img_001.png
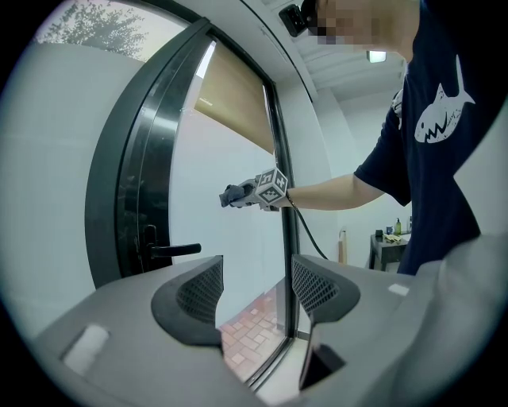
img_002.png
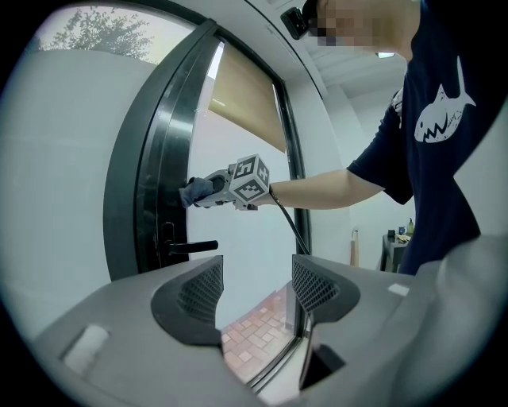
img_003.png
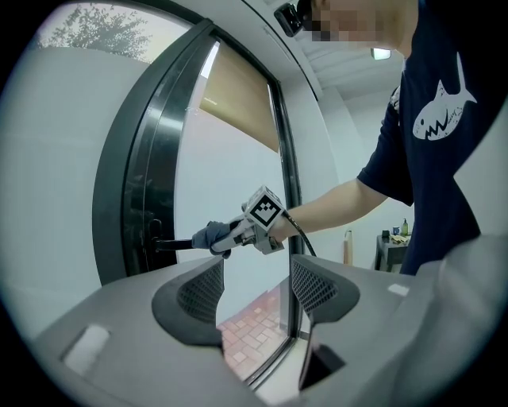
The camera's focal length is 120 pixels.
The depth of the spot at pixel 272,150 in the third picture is 72.6 cm.
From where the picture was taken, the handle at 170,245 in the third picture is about 23.7 cm away.
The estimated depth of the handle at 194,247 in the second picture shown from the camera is 25.1 cm.
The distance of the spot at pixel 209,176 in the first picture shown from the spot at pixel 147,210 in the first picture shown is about 22.7 cm.
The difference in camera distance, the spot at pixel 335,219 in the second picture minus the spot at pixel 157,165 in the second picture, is 48.7 cm.
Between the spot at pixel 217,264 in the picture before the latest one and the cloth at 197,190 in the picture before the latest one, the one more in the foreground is the spot at pixel 217,264 in the picture before the latest one.
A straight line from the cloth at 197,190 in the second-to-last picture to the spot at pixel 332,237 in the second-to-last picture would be 85.5 cm long.
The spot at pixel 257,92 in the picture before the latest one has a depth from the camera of 61.5 cm.
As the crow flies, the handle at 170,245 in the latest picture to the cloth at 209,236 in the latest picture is 9.6 cm.
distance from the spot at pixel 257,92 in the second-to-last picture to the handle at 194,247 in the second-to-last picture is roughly 90.6 cm
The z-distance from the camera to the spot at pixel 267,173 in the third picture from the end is 34.2 cm.
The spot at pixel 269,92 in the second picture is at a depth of 73.2 cm.
